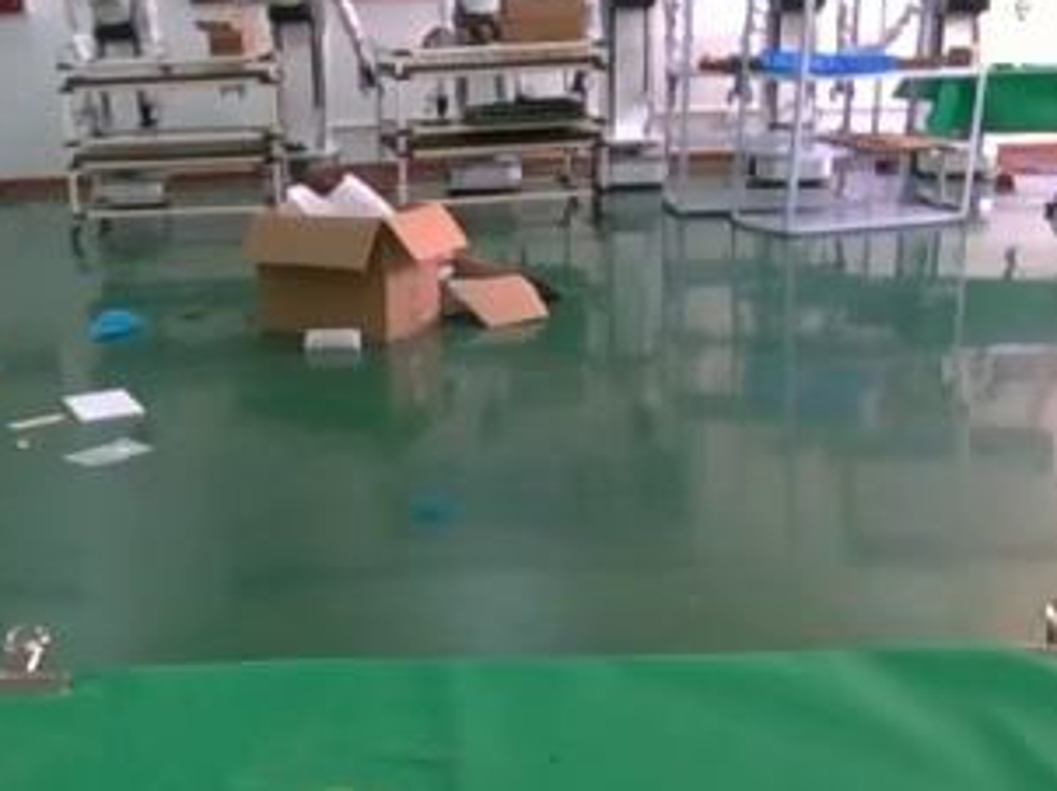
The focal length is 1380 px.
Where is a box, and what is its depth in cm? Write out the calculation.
Location: (334, 271)
Opposite edges: (257, 274), (439, 274)
Apparent size = 439 - 257 = 182 px
Real size ≈ 57.6 cm
Depth = focal length × real size / apparent size = 1380 × 57.6 / 182 = 436.7 cm
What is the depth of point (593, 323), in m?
4.84
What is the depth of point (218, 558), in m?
2.95
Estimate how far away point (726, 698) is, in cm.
71.5
